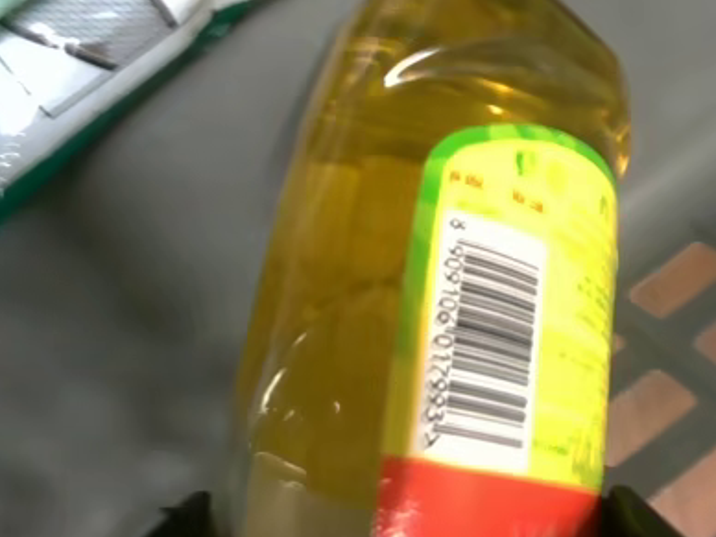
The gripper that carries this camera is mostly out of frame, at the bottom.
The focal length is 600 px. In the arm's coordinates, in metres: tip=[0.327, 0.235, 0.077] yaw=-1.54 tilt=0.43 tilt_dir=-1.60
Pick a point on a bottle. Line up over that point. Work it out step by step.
Bottle: at (421, 381)
Going straight down, the gripper lands at: (320, 351)
Offset right in the image ≈ -0.005 m, ignoring height (the point only appears right of the landing spot because of the viewpoint)
Offset up in the image ≈ 0.035 m, ignoring height (the point only appears below the landing spot because of the viewpoint)
Image right, in the arm's axes = (cos(yaw), sin(yaw)) = (cos(-1.54), sin(-1.54)) = (0.031, -1.000)
Image up, in the arm's axes = (-sin(yaw), cos(yaw)) = (1.000, 0.031)
Move = offset right × image right + offset up × image up = -0.005 × (0.031, -1.000) + 0.035 × (1.000, 0.031) = (0.035, 0.006) m
New position = tip + move = (0.327, 0.235) + (0.035, 0.006) = (0.362, 0.241) m
Distance to move = √(0.035² + 0.006²) = 0.036 m
Already lined up (within 0.02 m)? 0.036 ≥ 0.02, so no
